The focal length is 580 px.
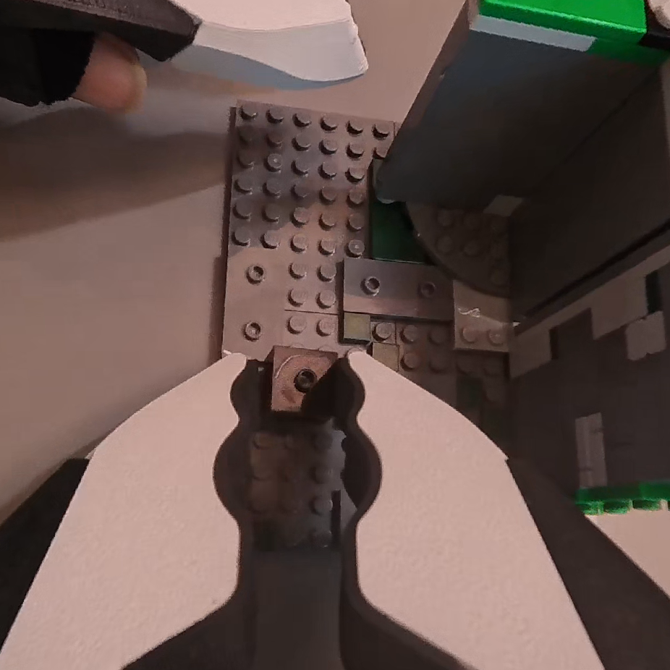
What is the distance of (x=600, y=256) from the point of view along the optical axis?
0.135m

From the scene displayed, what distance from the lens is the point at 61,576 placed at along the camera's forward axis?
6.9 centimetres

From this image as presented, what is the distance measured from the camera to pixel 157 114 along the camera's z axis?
17.5cm

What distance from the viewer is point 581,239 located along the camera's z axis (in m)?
0.143

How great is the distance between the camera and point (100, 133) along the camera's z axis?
0.169m

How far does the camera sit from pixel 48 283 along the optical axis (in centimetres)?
15.2

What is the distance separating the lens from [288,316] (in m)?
0.161

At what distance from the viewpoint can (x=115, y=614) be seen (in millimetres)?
65

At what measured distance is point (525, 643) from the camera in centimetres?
6.5
